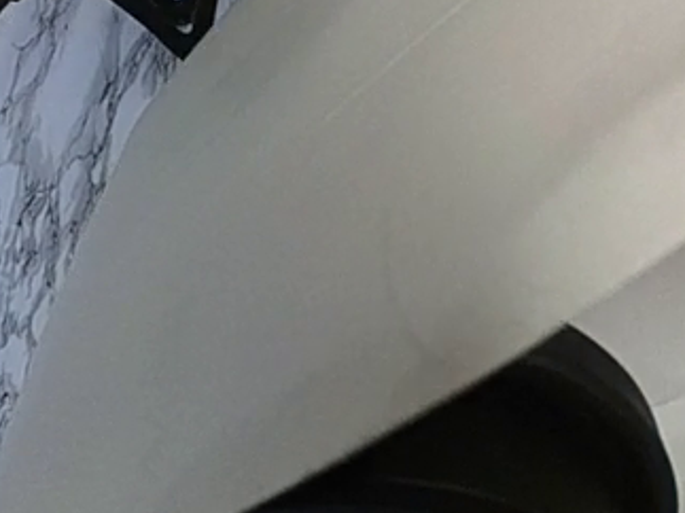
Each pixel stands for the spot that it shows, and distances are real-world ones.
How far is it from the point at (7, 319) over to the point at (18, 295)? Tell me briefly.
Approximately 2.1 centimeters.

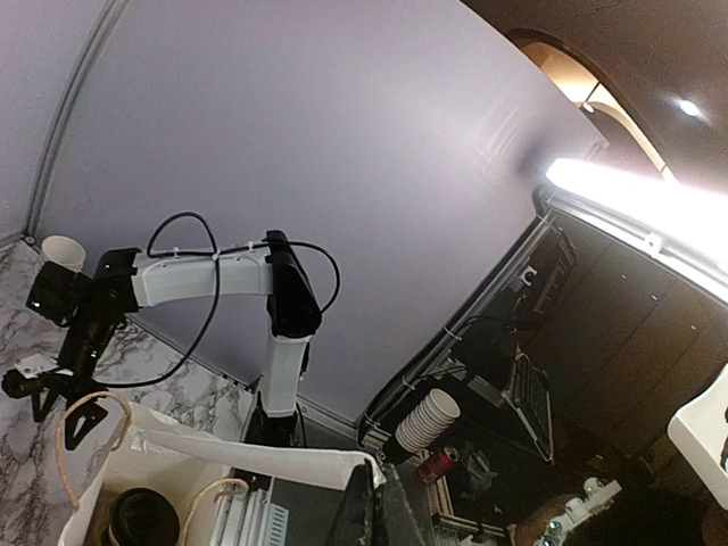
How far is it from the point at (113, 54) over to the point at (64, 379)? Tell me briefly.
Approximately 67.1 centimeters.

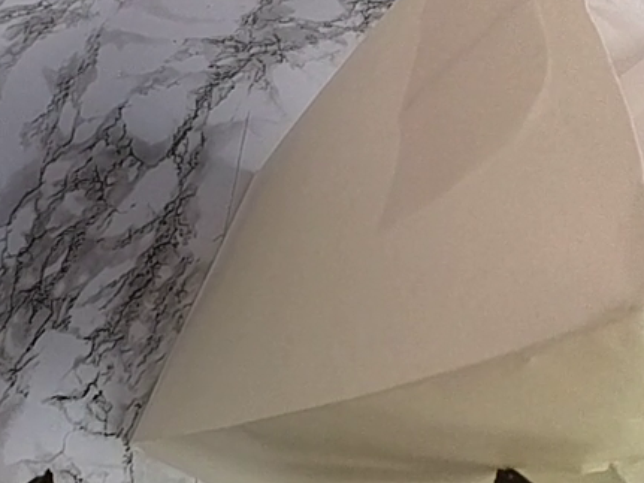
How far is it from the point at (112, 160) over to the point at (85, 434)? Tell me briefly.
Approximately 17.8 centimeters.

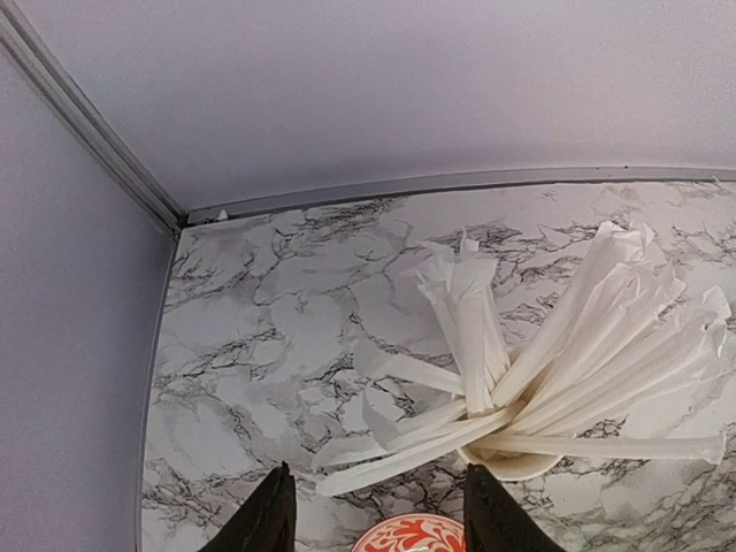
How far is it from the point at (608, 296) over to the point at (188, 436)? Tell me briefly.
Approximately 40.8 centimeters.

